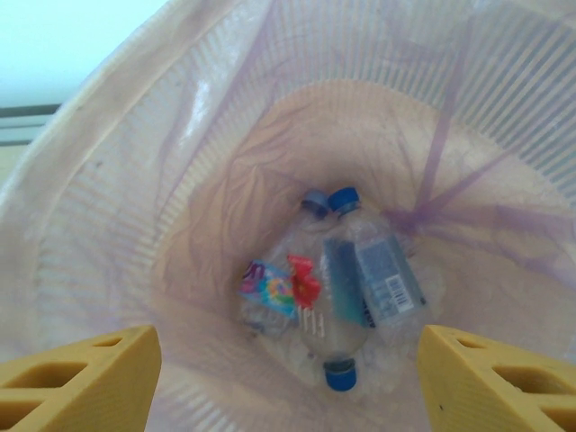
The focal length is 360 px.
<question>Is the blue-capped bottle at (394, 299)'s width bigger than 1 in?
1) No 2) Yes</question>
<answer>2</answer>
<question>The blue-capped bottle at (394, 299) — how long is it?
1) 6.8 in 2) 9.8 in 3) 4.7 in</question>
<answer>1</answer>
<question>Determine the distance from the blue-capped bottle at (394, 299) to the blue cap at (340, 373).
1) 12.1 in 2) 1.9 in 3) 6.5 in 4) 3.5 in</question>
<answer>4</answer>
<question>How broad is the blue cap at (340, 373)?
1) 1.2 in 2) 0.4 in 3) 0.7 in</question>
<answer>1</answer>
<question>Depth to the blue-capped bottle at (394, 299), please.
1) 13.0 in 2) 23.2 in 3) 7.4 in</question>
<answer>1</answer>
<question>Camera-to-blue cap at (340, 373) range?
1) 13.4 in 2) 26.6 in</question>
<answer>1</answer>
